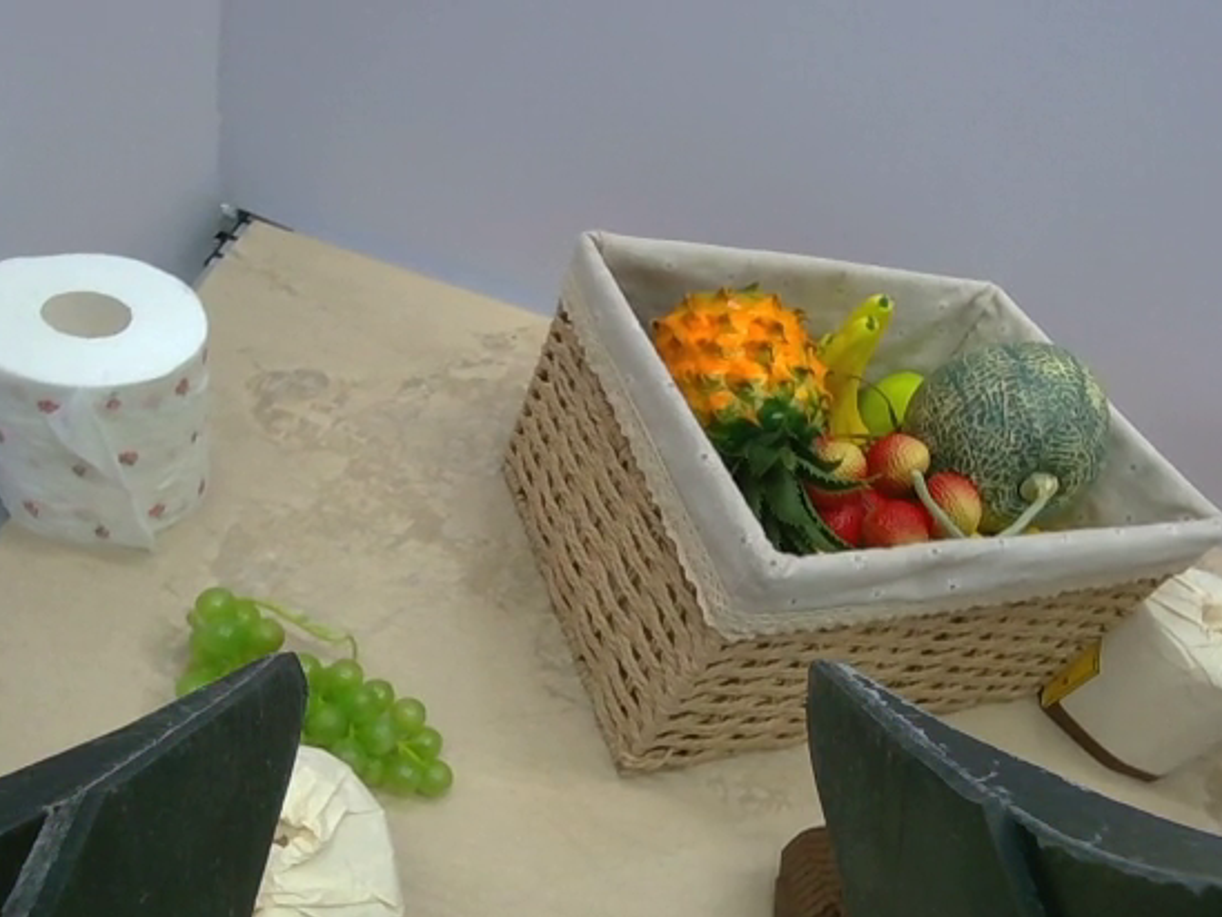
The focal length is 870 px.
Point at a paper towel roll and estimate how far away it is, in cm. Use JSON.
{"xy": [83, 346], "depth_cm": 40.9}
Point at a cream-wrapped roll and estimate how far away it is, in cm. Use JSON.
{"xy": [1196, 666], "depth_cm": 53.0}
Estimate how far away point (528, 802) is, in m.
0.452
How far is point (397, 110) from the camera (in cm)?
66.7
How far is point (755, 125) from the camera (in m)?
0.652
